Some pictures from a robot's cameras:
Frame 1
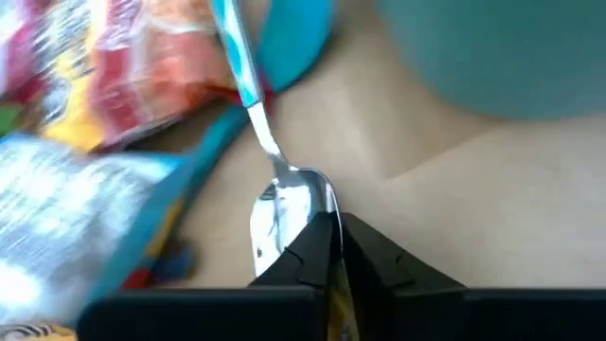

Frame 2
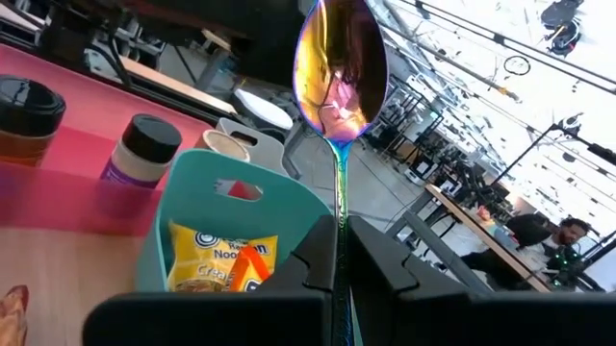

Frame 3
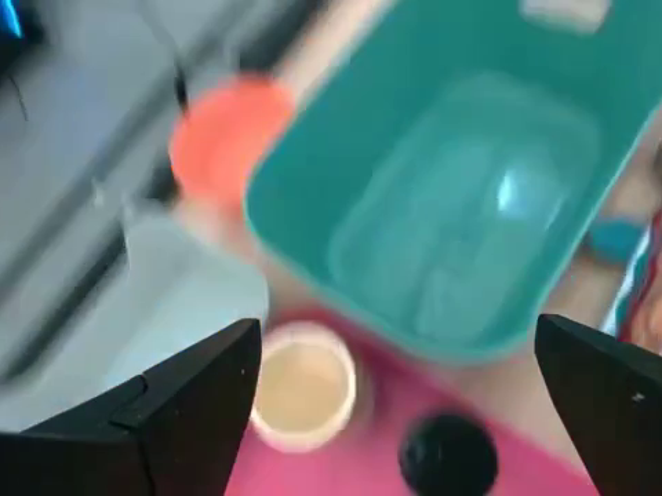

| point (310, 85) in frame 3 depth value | 0.451 m |
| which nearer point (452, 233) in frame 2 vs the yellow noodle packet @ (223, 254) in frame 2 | The yellow noodle packet @ (223, 254) in frame 2 |
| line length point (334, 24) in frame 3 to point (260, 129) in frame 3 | 0.151 m |
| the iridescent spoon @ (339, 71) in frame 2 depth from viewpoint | 0.108 m |
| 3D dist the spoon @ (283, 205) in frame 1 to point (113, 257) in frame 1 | 0.067 m |
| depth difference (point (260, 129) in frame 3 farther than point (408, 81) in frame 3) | 0.072 m |
